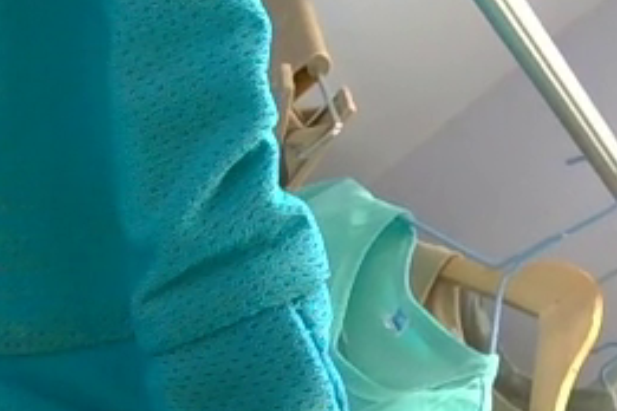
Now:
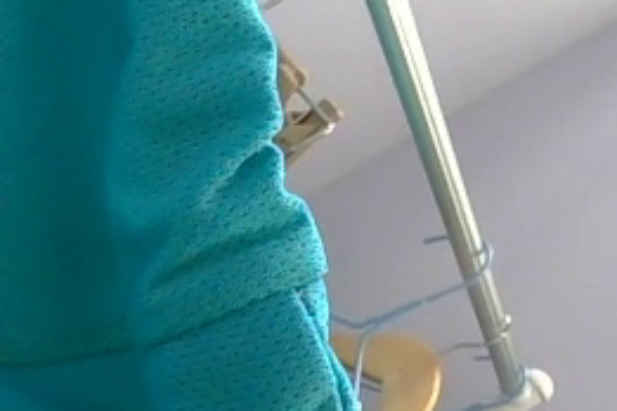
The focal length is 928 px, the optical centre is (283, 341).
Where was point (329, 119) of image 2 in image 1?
[339, 117]
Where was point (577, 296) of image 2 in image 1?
out of view
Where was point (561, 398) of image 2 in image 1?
out of view
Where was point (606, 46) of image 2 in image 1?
out of view
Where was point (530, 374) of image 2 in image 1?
out of view
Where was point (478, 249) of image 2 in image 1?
out of view
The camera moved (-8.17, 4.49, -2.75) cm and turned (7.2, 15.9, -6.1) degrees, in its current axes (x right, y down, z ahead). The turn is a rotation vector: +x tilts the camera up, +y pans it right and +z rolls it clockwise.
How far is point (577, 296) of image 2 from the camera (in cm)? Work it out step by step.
Match in image 1: out of view, so can't triangulate
Depth by eye ≈ 85.5 cm
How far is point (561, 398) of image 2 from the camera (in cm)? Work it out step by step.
Match in image 1: out of view, so can't triangulate
Depth by eye ≈ 82.3 cm
